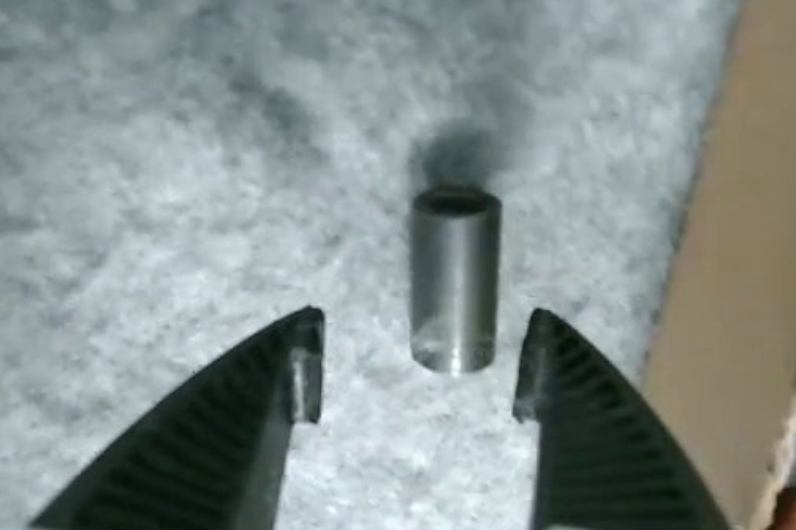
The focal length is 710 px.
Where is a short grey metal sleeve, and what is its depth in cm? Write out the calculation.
Pixel: (456, 220)
Endpoints: (451, 374), (457, 189)
Size in the image = √((457 - 451)² + (374 - 189)²) = 185 px
Physical size ≈ 3.8 cm
Depth = focal length · physical size / size in the image = 710 · 3.8 / 185 = 14.6 cm
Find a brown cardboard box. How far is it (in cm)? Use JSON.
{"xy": [741, 331], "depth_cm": 12.8}
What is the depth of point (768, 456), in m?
0.12
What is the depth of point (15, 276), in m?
0.15
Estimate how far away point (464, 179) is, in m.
0.15
